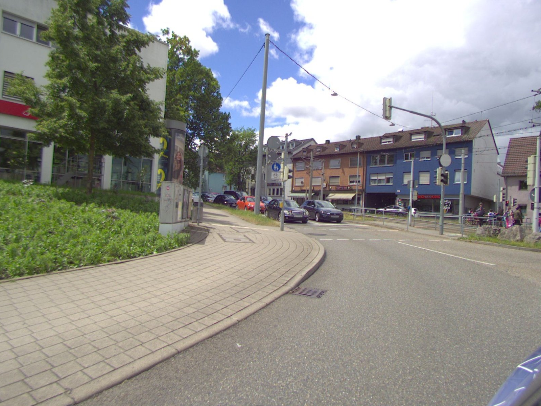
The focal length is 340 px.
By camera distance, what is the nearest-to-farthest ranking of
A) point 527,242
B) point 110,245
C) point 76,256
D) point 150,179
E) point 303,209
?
point 76,256 < point 110,245 < point 527,242 < point 303,209 < point 150,179

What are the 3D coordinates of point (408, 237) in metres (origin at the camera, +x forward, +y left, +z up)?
(14.26, -5.76, -1.39)

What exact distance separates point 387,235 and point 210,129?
27.2 meters

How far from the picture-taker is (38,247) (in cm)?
643

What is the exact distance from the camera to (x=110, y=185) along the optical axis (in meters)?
26.1

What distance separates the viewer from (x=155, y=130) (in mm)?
16316

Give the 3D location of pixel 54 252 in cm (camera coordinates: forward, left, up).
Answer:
(634, 416, -92)

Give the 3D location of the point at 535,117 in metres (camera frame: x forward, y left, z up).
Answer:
(16.46, -12.66, 3.93)

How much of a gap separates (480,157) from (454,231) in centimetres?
3226

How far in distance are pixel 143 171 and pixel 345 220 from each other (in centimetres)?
1482

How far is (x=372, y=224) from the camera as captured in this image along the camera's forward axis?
21054 mm

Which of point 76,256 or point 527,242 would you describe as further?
point 527,242

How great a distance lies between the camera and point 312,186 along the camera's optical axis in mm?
55721

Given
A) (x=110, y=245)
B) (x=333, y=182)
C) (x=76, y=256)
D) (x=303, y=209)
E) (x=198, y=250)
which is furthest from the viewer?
(x=333, y=182)

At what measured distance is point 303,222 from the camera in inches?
788

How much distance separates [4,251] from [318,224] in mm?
15727

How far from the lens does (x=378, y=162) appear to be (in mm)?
53500

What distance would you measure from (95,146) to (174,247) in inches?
470

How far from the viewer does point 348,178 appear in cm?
5464

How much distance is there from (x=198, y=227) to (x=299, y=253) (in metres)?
4.24

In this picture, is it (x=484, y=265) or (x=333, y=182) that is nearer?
(x=484, y=265)

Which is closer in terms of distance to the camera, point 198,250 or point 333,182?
point 198,250

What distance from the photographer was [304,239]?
11291 mm
